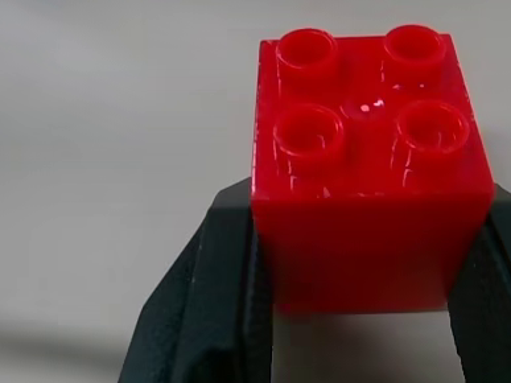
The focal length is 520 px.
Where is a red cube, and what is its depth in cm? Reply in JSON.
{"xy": [371, 188], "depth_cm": 6.7}
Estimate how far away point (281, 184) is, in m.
0.07
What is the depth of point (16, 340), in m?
0.10
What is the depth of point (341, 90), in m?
0.08
